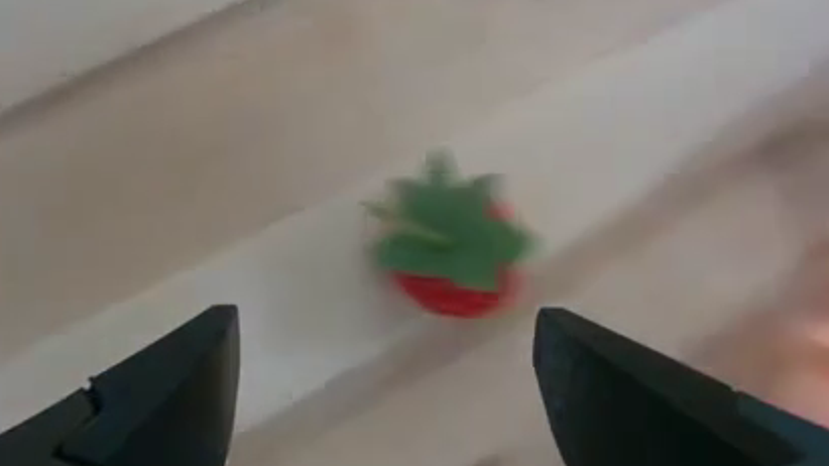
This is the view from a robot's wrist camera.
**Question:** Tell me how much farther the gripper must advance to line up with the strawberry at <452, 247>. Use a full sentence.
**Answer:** Ignoring sideways offset, the strawberry at <452, 247> is ahead of the fingertips along the tool axis by 4.0 centimeters.

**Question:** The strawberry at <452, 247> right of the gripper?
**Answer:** yes

